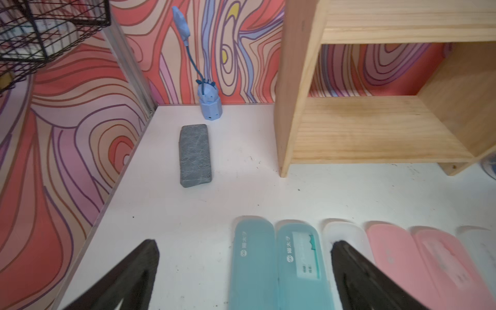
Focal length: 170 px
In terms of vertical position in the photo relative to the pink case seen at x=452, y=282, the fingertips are further up.
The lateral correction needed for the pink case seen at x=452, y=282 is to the right.
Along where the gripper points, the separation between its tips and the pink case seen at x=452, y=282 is 9 cm.
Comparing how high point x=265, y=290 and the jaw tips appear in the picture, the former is lower.
